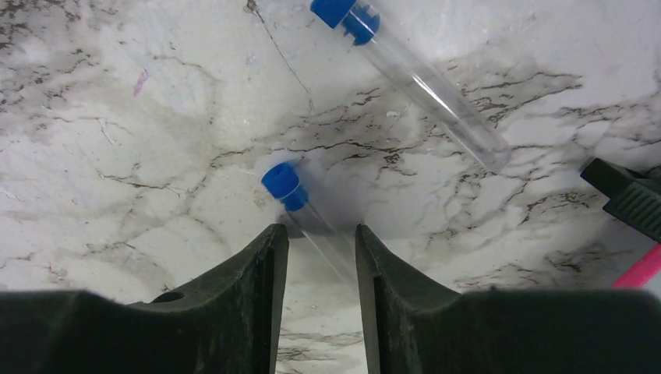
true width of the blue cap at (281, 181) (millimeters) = 12
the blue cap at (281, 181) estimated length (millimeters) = 20
